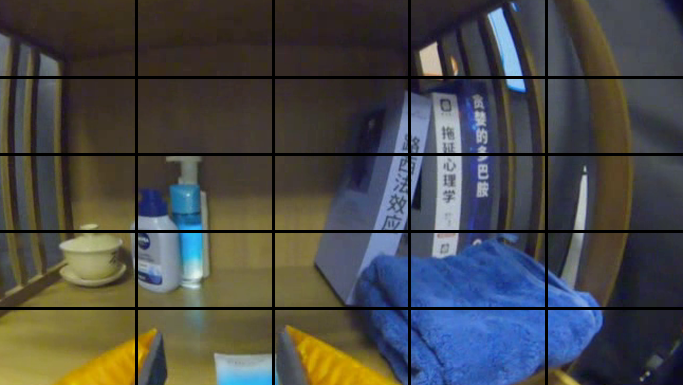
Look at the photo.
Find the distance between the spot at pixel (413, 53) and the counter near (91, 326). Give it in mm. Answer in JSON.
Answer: {"answer_mm": 587}
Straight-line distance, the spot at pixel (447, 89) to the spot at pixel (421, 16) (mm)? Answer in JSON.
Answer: {"answer_mm": 110}
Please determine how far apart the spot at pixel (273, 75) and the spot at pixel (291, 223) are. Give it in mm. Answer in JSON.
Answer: {"answer_mm": 241}
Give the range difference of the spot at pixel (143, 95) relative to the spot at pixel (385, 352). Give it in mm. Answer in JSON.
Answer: {"answer_mm": 169}
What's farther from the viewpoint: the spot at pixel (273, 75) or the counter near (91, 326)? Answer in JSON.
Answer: {"answer": "spot at pixel (273, 75)"}
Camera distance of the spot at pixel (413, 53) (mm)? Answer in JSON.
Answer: {"answer_mm": 499}
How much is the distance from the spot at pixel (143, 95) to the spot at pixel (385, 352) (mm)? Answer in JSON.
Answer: {"answer_mm": 457}
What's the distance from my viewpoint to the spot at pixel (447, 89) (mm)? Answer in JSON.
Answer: {"answer_mm": 373}
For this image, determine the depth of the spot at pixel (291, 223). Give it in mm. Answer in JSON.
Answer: {"answer_mm": 480}
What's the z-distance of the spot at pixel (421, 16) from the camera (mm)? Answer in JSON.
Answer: {"answer_mm": 370}
